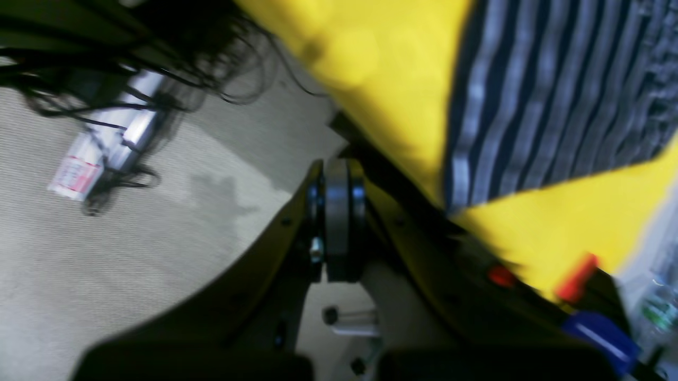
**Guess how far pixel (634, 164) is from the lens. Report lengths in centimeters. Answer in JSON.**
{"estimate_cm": 26.6}

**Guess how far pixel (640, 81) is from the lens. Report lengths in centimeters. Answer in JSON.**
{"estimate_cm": 22.0}

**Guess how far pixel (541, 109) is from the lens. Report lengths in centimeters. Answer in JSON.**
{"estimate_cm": 18.5}

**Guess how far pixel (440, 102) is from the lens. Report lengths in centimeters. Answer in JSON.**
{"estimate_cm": 15.5}

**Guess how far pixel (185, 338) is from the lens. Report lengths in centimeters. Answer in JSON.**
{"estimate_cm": 4.6}

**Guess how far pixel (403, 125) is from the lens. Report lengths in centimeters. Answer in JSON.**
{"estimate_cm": 15.7}

